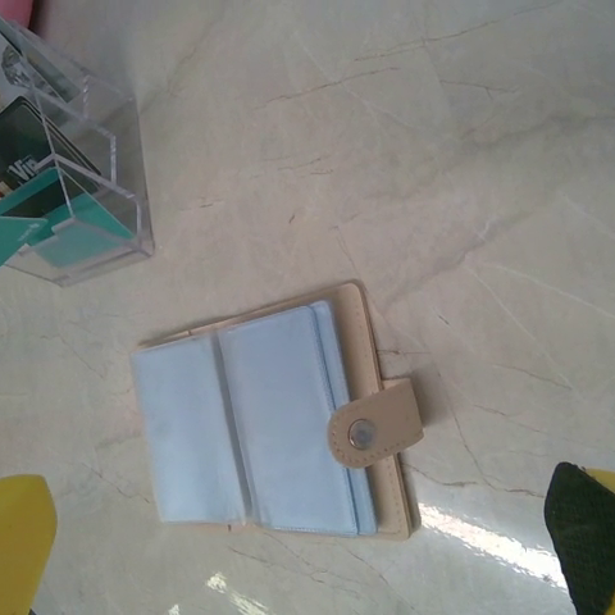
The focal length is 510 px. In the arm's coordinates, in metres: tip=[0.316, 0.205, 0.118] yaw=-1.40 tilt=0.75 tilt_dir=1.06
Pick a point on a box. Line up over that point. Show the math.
Box: at (58, 180)
Where the gripper would land: (479, 401)
Gap right in the picture ≈ -0.202 m
Gap up in the picture ≈ 0.101 m
Picture right, in the arm's axes = (cos(yaw), sin(yaw)) = (cos(-1.40), sin(-1.40)) = (0.170, -0.985)
Picture up, in the arm's axes = (-sin(yaw), cos(yaw)) = (0.985, 0.170)
Move = gap right × picture right + gap up × picture up = -0.202 × (0.170, -0.985) + 0.101 × (0.985, 0.170) = (0.065, 0.216) m
Target = tip + move = (0.316, 0.205) + (0.065, 0.216) = (0.381, 0.421) m
Length of the move = √(0.065² + 0.216²) = 0.226 m
Lined up to begin with (within 0.02 m)? 0.226 ≥ 0.02, so no
